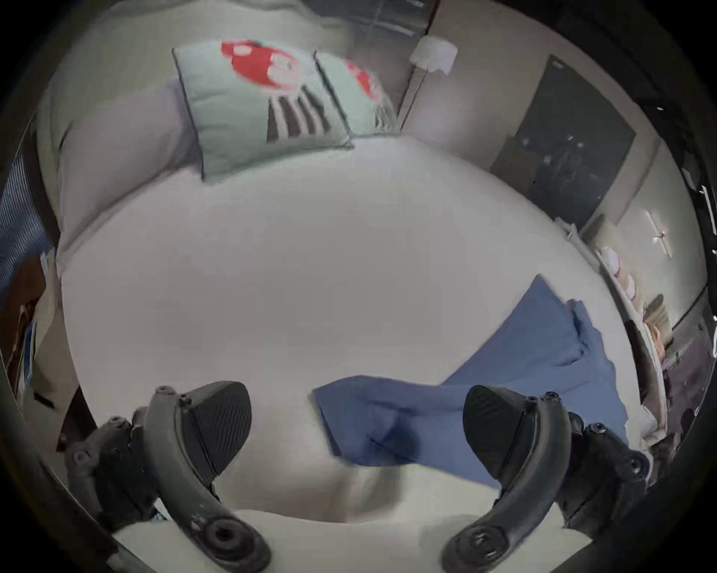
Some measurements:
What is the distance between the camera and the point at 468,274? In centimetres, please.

Approximately 26.2 cm.

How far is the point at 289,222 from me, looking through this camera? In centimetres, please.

About 24.1 cm from the camera.

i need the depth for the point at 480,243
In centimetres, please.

33.2 cm.

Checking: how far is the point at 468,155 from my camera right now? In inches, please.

That's 78.1 in.

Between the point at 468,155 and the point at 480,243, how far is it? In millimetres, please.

Estimated: 2456 mm.

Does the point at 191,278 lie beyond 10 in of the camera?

No.

